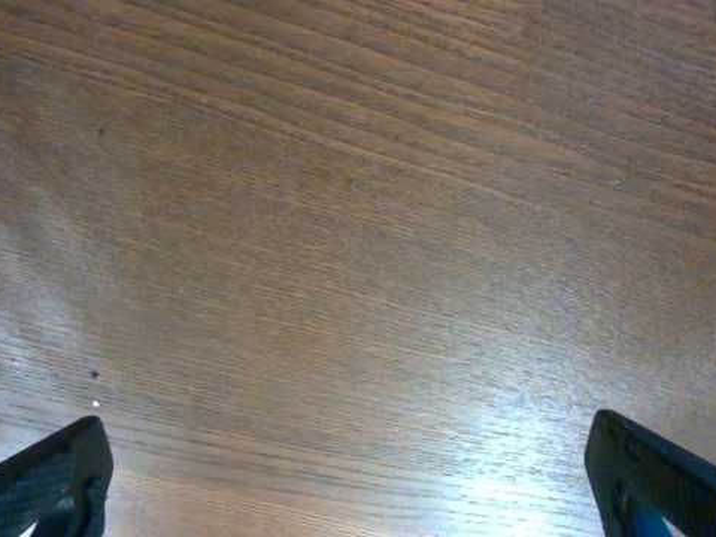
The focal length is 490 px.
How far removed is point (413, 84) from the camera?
0.547 feet

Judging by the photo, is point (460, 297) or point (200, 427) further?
point (200, 427)

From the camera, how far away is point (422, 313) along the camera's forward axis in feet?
0.654

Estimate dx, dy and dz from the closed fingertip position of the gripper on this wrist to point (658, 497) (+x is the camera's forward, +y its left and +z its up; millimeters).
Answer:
(-21, -49, -1)

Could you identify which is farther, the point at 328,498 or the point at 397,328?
the point at 328,498

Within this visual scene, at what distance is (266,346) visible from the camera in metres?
0.206

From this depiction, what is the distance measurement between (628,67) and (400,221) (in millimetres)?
93

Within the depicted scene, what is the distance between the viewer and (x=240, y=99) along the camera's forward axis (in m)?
0.169

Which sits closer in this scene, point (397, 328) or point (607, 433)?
point (607, 433)

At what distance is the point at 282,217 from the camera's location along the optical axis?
0.185 metres

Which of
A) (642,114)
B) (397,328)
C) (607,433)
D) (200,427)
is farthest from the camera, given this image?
(200,427)

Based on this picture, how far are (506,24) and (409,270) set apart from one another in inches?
3.63

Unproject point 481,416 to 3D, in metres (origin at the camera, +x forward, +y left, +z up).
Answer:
(0.218, -0.055, -0.067)

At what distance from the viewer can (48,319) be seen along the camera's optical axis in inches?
7.99

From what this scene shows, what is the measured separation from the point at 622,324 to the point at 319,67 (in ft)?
0.514

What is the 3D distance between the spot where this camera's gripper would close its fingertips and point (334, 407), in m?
0.126

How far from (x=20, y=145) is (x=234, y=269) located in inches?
3.56

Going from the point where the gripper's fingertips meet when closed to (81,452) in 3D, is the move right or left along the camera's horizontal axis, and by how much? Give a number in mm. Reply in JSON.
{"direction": "left", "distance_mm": 47}

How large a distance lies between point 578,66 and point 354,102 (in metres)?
0.077

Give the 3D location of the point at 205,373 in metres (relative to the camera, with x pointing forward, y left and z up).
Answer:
(0.212, 0.067, -0.046)

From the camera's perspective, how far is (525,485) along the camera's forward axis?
0.233 meters

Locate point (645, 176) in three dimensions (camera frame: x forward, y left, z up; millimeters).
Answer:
(178, -105, 34)

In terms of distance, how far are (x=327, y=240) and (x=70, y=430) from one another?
119 millimetres

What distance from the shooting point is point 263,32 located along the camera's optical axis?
16.1cm

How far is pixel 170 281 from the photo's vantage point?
0.195 m

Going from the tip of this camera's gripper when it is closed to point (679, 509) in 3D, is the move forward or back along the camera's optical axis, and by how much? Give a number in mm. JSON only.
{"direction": "back", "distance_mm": 25}

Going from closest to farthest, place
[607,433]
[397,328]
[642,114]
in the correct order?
[607,433], [642,114], [397,328]
